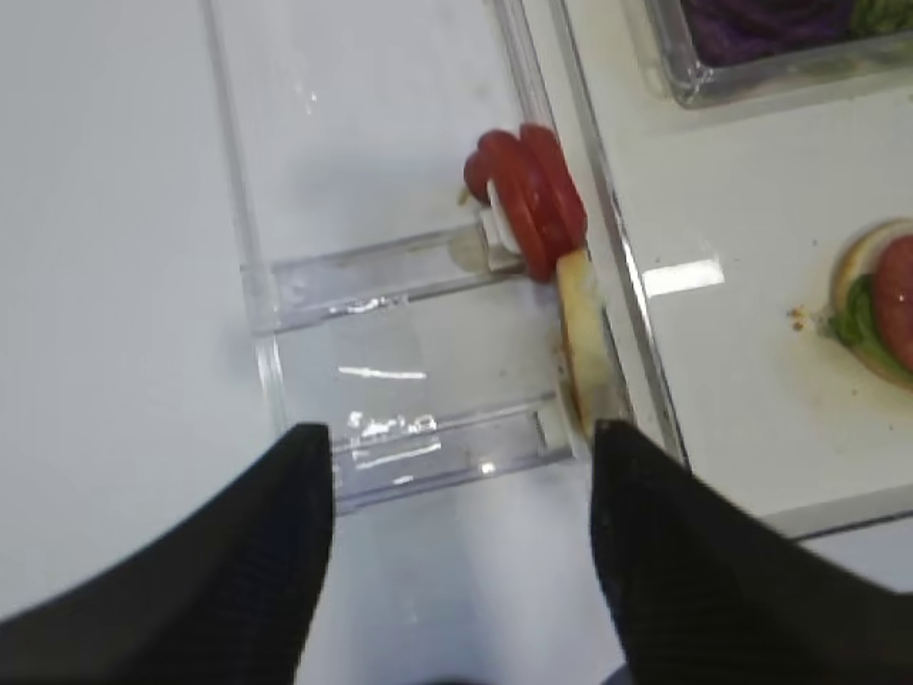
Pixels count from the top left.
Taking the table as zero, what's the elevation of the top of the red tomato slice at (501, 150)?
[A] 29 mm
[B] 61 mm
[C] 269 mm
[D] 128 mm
[B]

